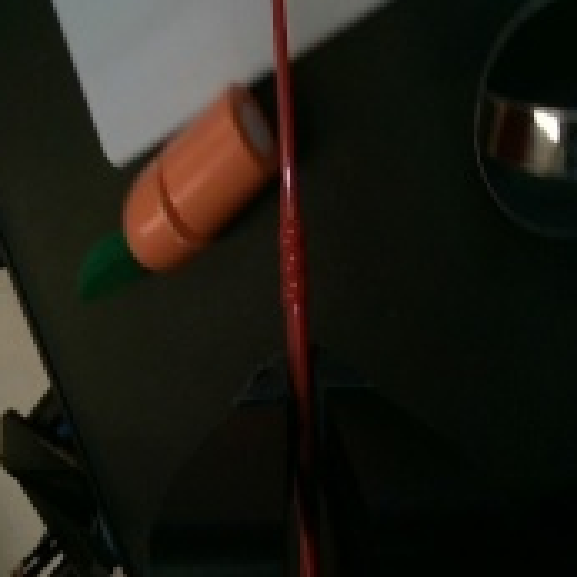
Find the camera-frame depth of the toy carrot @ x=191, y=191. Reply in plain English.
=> From the viewpoint of this photo, the toy carrot @ x=191, y=191 is 22.2 cm away.
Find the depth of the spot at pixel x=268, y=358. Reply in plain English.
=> From the viewpoint of this photo, the spot at pixel x=268, y=358 is 26.2 cm away.
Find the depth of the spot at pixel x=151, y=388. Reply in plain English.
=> From the viewpoint of this photo, the spot at pixel x=151, y=388 is 30.2 cm away.
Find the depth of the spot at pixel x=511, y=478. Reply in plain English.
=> From the viewpoint of this photo, the spot at pixel x=511, y=478 is 22.4 cm away.
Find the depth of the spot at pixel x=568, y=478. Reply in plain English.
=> From the viewpoint of this photo, the spot at pixel x=568, y=478 is 21.4 cm away.
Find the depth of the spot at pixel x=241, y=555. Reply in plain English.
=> From the viewpoint of this photo, the spot at pixel x=241, y=555 is 7.0 cm away.
